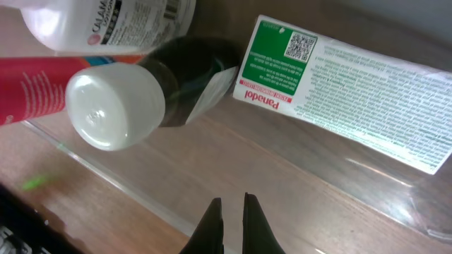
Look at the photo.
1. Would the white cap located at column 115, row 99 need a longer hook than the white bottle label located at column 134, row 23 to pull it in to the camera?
No
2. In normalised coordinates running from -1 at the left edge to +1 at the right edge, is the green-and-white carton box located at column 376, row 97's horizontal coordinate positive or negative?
Positive
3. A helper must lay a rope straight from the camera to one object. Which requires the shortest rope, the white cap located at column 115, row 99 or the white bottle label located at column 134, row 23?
The white cap
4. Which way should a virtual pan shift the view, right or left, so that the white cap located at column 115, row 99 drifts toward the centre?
Left
